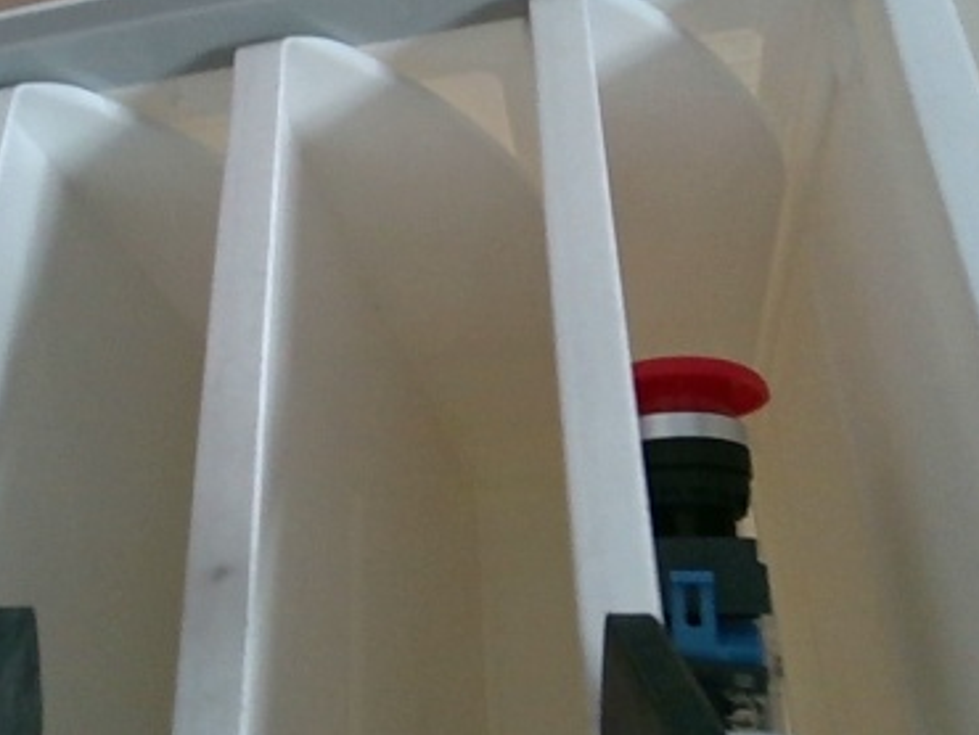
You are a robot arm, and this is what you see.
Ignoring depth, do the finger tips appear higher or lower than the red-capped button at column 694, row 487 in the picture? Lower.
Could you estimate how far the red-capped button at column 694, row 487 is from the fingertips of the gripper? About 9.0 centimeters.
